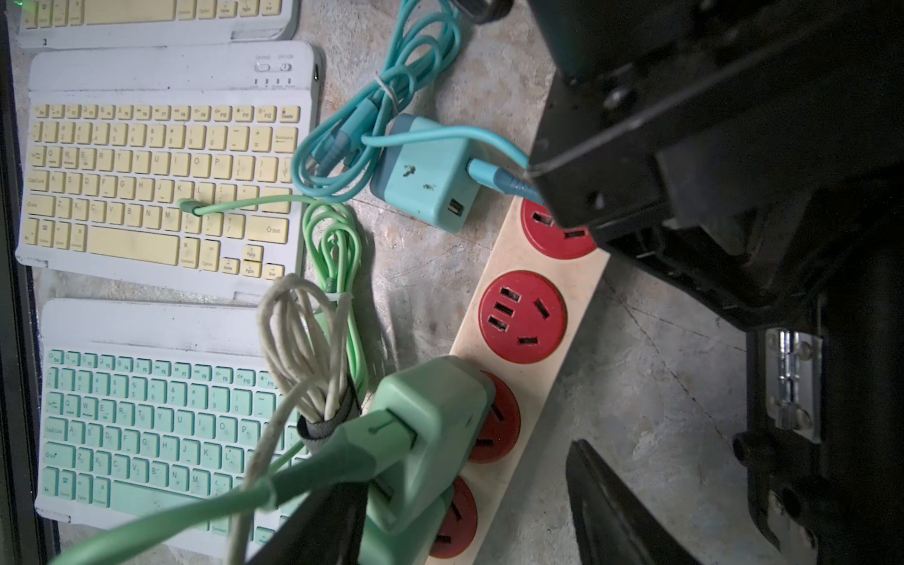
Q1. In pixel coordinates with the origin at the top-left and y increasing downward, which has the larger y value: the beige power strip or the teal charger block at x=422, y=181?
A1. the beige power strip

Q2. To come at the beige power strip from its side facing away from the gripper, should you approach it from its right or left, in the camera's view?
A2. right

Q3. Which way does the beige power strip slide in the picture if it's pulled toward the teal charger block at x=422, y=181, left or right?
A3. left

